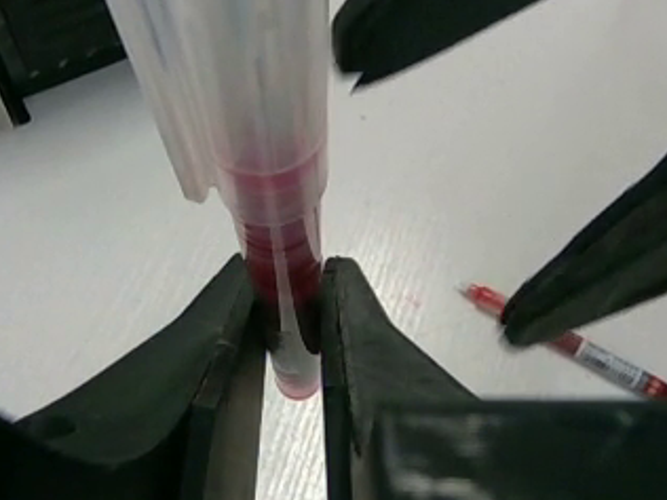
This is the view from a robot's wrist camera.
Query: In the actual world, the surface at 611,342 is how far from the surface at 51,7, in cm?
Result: 32.0 centimeters
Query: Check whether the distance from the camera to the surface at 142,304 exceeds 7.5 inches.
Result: Yes
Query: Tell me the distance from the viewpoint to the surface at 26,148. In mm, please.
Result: 440 millimeters
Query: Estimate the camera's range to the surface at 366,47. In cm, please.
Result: 11.4 centimeters
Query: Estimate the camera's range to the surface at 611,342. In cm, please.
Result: 39.6 centimeters
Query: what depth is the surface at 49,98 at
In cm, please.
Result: 45.6 centimeters
